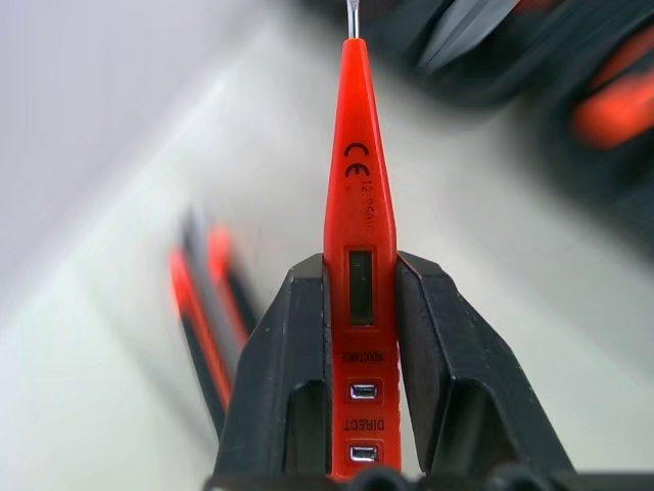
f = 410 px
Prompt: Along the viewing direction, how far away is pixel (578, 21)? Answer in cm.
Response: Roughly 14.9cm.

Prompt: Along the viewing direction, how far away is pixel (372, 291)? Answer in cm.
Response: Roughly 8.8cm.

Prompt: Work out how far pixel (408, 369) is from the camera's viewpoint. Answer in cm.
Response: Roughly 8.0cm.

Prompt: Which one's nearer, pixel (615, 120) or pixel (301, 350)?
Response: Pixel (301, 350).

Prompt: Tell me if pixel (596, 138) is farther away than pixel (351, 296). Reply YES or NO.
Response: YES.

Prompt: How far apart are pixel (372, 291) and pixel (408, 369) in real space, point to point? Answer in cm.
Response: Roughly 1.8cm.

